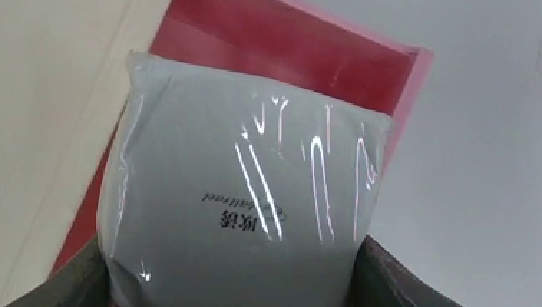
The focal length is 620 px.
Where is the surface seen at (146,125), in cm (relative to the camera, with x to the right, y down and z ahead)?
(-2.4, -0.5, 12.0)

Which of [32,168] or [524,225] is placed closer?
[32,168]

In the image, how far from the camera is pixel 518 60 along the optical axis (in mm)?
414

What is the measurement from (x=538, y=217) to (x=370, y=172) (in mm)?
321

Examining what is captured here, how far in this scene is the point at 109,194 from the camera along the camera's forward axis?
121 mm

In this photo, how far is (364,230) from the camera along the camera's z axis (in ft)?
0.414

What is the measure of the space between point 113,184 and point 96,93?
5.2 centimetres

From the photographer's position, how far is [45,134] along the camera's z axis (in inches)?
6.44

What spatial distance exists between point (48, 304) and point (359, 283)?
2.39 inches

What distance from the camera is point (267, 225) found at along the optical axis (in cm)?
12.1

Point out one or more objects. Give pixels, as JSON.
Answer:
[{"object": "white square film-wrapped jar", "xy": [245, 190]}, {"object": "open pink drawer", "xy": [311, 66]}]

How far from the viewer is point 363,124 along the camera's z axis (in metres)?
0.126

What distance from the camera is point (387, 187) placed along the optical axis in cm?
40.4

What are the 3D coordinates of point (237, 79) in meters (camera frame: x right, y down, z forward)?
(-0.007, -0.014, 0.123)

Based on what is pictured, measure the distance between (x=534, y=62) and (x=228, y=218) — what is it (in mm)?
352

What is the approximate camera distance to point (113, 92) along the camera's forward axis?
164 mm

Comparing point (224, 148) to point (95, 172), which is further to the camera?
point (95, 172)

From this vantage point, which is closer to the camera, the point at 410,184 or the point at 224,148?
the point at 224,148
